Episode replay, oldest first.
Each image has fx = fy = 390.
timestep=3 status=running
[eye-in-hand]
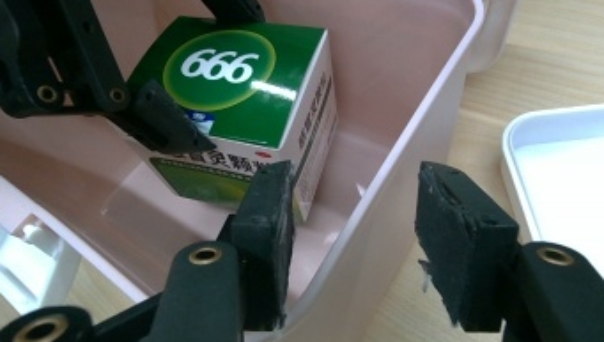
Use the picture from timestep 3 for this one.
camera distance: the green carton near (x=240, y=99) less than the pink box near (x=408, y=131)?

No

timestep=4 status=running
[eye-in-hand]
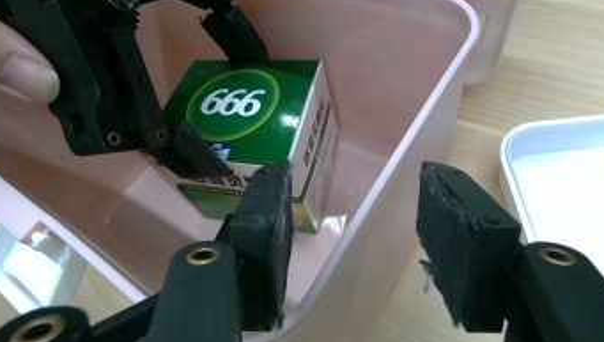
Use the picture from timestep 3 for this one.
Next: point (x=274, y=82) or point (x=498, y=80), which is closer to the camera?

Point (x=274, y=82)

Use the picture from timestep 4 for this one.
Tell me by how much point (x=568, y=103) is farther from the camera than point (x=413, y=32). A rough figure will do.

0.08 m

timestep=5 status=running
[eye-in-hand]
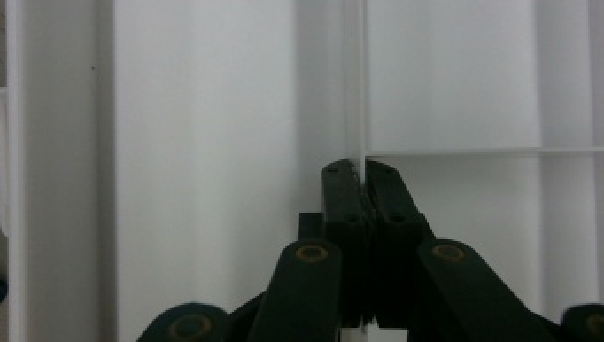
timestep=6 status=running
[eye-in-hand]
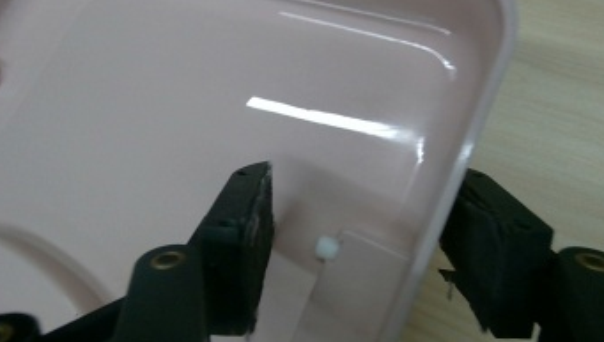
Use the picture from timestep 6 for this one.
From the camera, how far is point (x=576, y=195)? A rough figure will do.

0.17 m

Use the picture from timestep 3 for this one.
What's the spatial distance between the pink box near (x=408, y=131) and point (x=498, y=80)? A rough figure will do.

0.22 m

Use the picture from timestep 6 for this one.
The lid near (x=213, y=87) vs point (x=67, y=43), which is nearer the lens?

The lid near (x=213, y=87)

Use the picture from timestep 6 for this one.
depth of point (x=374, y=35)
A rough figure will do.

0.15 m

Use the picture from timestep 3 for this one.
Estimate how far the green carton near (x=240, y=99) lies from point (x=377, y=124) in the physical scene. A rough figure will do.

0.11 m

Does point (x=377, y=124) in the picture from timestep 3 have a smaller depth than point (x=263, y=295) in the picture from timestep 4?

No

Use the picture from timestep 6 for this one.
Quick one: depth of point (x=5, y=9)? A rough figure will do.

0.20 m

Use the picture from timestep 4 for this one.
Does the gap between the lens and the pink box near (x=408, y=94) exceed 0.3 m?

No

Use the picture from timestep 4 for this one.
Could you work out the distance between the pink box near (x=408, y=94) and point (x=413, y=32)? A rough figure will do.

0.04 m

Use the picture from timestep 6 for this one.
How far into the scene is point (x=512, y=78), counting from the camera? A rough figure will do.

0.19 m

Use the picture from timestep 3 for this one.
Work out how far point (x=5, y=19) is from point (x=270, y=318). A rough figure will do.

0.11 m

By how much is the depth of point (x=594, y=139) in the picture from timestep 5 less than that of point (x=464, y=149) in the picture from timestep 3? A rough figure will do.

0.10 m

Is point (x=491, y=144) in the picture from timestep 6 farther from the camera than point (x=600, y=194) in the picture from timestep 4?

No

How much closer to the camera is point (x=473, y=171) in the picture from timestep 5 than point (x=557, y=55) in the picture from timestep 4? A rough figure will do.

0.13 m

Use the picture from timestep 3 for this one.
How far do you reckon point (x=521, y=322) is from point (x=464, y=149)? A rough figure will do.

0.20 m

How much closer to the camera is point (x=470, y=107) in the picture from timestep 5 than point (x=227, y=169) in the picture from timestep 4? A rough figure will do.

0.04 m

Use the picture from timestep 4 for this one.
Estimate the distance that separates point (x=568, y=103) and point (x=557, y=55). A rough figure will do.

0.05 m

